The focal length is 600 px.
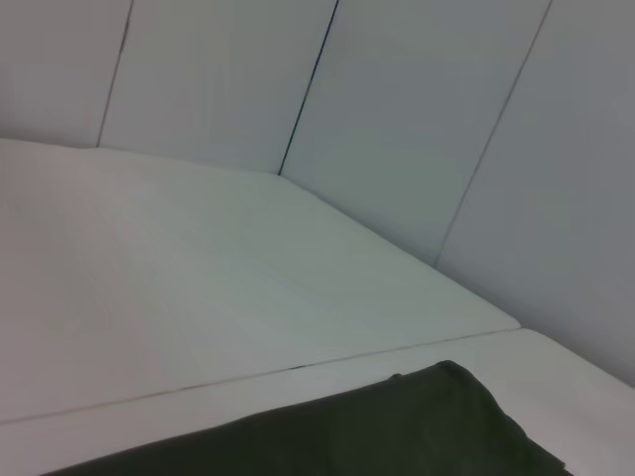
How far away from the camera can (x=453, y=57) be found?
0.98 meters

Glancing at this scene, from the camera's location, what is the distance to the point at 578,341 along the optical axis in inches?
33.46

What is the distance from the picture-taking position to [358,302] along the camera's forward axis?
720 mm

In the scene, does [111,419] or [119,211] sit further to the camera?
[119,211]

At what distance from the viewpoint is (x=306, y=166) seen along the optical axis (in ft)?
3.87

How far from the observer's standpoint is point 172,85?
3.212 ft

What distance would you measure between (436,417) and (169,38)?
70.9 cm

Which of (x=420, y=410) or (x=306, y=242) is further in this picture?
(x=306, y=242)

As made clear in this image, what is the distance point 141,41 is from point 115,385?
25.51 inches

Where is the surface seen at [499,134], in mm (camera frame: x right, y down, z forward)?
(288, -165, 930)

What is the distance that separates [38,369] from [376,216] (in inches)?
29.29

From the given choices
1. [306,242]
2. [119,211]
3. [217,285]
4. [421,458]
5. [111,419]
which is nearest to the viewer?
[111,419]

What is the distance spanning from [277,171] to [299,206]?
192mm

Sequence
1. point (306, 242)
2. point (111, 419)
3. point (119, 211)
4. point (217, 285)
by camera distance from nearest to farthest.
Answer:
point (111, 419)
point (217, 285)
point (119, 211)
point (306, 242)

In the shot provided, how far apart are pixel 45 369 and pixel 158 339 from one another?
10.0 cm

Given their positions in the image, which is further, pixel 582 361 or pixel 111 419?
pixel 582 361

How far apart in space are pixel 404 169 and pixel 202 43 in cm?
39.2

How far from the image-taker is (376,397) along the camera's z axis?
0.52m

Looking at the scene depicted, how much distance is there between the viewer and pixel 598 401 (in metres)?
0.69

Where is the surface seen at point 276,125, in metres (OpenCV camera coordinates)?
(-0.066, -0.224, 1.156)

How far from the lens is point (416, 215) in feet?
3.36

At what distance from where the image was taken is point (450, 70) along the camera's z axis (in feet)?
3.22

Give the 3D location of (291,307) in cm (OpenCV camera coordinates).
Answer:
(-2.1, 7.0, 64.1)
